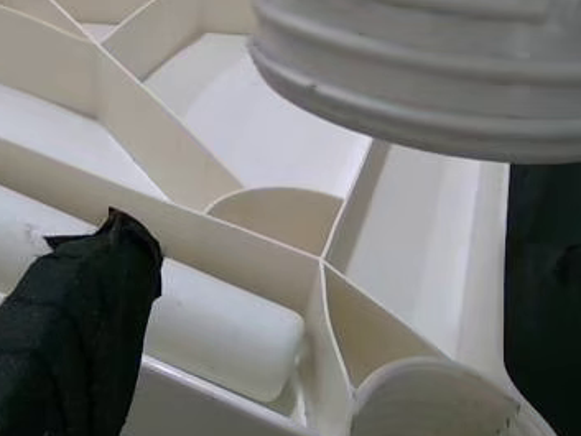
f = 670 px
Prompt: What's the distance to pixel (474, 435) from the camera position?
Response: About 7.0 in

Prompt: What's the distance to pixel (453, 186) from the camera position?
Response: About 11.3 in

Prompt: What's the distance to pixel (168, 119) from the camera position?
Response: About 9.8 in

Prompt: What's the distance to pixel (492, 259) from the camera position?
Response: About 9.4 in

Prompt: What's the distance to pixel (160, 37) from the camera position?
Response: About 12.5 in

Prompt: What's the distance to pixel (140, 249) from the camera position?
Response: About 3.9 in

